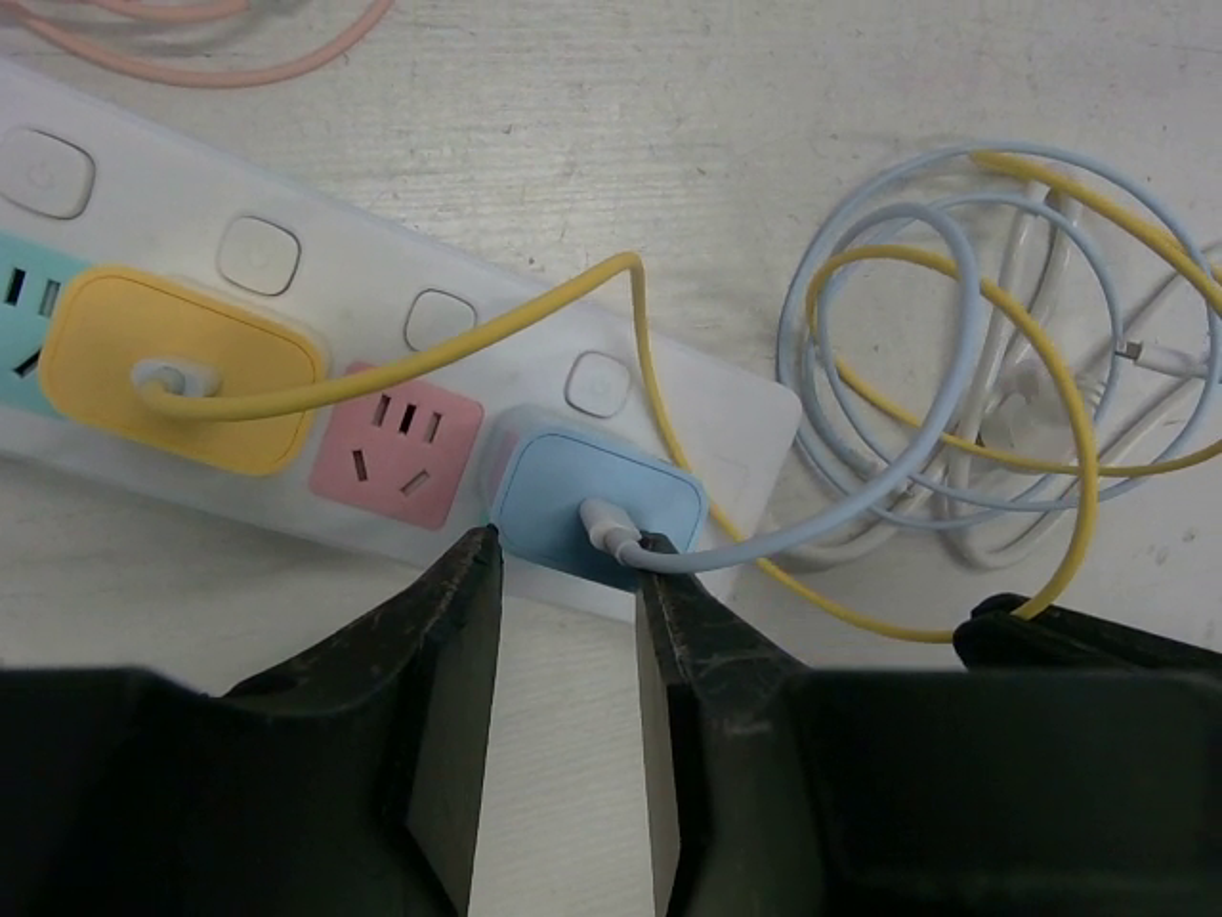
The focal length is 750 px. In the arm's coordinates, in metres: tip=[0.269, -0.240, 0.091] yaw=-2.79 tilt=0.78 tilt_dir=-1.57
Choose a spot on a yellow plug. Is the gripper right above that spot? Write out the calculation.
Yellow plug: at (121, 316)
Where the gripper would land: (569, 550)
Offset right in the image ~ -0.081 m
Offset up in the image ~ 0.046 m
Image right, in the arm's axes = (cos(yaw), sin(yaw)) = (cos(-2.79), sin(-2.79)) = (-0.939, -0.344)
Image up, in the arm's axes = (-sin(yaw), cos(yaw)) = (0.344, -0.939)
Move = offset right * image right + offset up * image up = -0.081 * (-0.939, -0.344) + 0.046 * (0.344, -0.939) = (0.092, -0.015) m
New position = tip + move = (0.269, -0.240) + (0.092, -0.015) = (0.361, -0.255) m
Length of the move = sqrt(0.092**2 + (-0.015)**2) = 0.093 m
Lined up (within 0.02 m)? 0.093 >= 0.02, so no
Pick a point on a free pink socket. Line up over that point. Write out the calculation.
Free pink socket: at (396, 444)
Where the gripper would land: (569, 550)
Offset right in the image ~ -0.030 m
Offset up in the image ~ 0.017 m
Image right, in the arm's axes = (cos(yaw), sin(yaw)) = (cos(-2.79), sin(-2.79)) = (-0.939, -0.344)
Image up, in the arm's axes = (-sin(yaw), cos(yaw)) = (0.344, -0.939)
Move = offset right * image right + offset up * image up = -0.030 * (-0.939, -0.344) + 0.017 * (0.344, -0.939) = (0.034, -0.006) m
New position = tip + move = (0.269, -0.240) + (0.034, -0.006) = (0.303, -0.246) m
Length of the move = sqrt(0.034**2 + (-0.006)**2) = 0.035 m
Lined up to begin with (within 0.02 m)? 0.035 >= 0.02, so no
